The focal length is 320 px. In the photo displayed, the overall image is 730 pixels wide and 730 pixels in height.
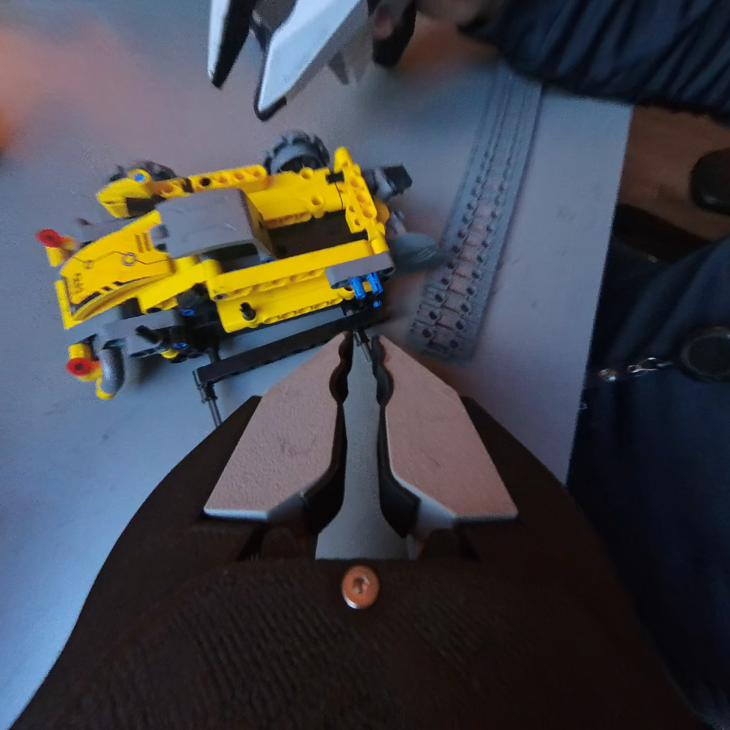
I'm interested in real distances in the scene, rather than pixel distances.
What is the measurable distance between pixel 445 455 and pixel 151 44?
13.57 inches

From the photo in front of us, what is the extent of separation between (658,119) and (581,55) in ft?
5.660

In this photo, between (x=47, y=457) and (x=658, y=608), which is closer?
(x=47, y=457)

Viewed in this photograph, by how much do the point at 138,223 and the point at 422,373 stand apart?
0.133 m

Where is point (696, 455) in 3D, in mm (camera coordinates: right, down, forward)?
(184, 50, 175)

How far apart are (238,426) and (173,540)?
0.030 meters

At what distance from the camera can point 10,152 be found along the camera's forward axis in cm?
19.1

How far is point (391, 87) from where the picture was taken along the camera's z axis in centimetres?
24.2

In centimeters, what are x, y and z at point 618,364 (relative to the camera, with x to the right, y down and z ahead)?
(17.5, 0.0, 21.8)

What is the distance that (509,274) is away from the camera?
201 millimetres

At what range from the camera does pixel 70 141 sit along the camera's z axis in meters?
0.198

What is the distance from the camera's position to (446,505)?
0.214 feet

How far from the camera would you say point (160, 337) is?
0.431 feet

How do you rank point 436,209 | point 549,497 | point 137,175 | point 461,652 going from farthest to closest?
1. point 436,209
2. point 137,175
3. point 549,497
4. point 461,652

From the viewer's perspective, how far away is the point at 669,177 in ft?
4.047

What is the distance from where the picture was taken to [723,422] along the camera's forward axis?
16.7 cm

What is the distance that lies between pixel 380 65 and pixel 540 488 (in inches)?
12.31

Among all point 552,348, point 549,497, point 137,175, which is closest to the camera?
point 549,497

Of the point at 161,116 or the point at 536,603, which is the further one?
the point at 161,116

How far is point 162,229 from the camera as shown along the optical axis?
0.122 meters

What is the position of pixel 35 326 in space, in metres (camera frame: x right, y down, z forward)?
(-0.169, -0.019, 0.162)

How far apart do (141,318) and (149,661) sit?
0.126 metres

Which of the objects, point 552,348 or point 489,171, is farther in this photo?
point 489,171
